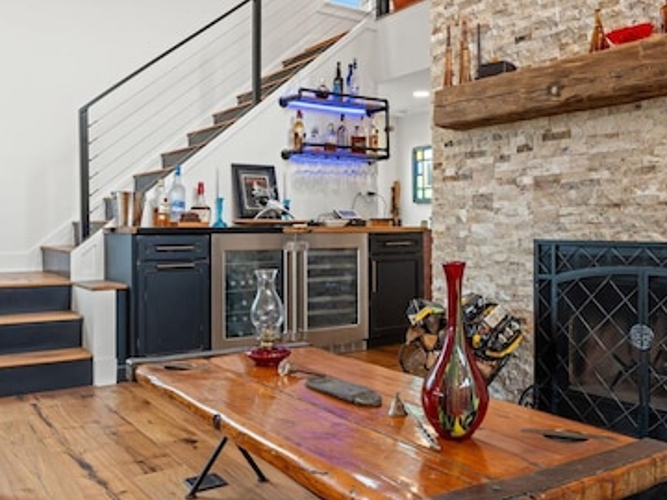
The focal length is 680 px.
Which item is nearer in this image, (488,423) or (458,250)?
(488,423)

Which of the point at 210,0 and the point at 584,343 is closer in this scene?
the point at 584,343

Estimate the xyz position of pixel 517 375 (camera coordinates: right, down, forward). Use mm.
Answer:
(939, 636, 3406)

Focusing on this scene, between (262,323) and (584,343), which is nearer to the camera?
(262,323)

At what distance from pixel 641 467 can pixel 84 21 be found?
5753 millimetres

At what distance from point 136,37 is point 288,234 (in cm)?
253

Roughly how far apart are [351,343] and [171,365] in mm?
3027

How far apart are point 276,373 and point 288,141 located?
355 cm

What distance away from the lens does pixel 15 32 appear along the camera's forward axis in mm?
5549

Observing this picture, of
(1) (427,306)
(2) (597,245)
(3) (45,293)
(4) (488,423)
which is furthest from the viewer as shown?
(3) (45,293)

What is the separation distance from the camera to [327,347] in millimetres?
5250

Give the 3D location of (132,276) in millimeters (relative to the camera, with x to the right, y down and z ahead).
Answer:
(-1276, 171, 4399)

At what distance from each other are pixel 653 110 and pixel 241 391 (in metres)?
2.06

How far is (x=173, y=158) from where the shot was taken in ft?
19.0

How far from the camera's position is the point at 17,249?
557cm

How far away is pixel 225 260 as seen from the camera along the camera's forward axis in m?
4.71

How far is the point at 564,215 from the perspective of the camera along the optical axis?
3164mm

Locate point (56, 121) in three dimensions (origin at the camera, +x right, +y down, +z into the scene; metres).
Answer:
(-2.27, -1.06, 5.71)

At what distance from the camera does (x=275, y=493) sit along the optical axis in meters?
2.48

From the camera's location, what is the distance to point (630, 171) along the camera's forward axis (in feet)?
9.46

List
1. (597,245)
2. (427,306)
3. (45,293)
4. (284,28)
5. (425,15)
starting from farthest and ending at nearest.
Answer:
1. (284,28)
2. (425,15)
3. (45,293)
4. (427,306)
5. (597,245)

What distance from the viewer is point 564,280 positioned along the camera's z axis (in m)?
3.13

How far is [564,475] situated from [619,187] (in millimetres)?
1951
